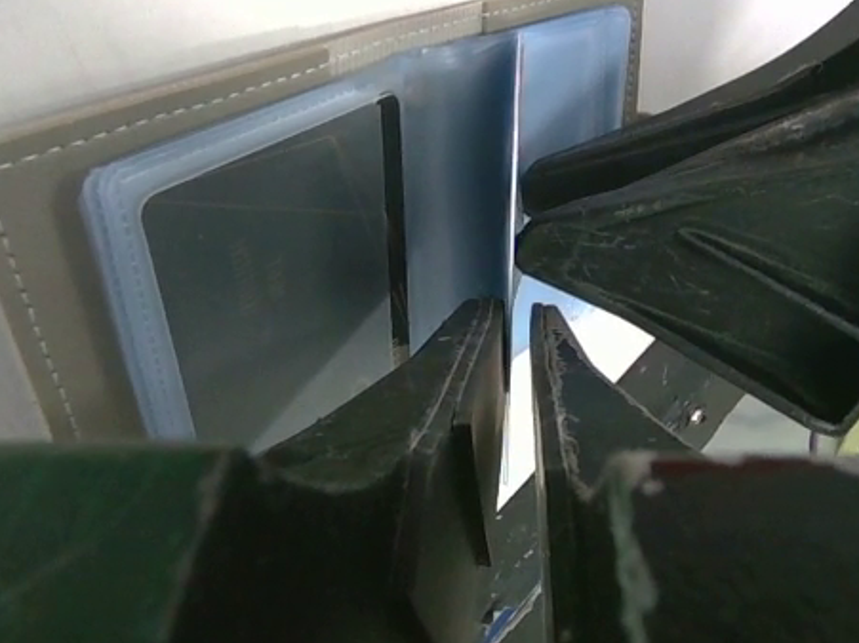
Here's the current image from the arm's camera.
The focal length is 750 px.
If the photo were rotated 90 degrees clockwise, which would be further left: the blue pocket leaf @ (456, 147) or the black credit card @ (273, 244)?
the black credit card
Looking at this photo, which side of the blue pocket leaf @ (456, 147) holds the black credit card @ (273, 244), left or right?
left
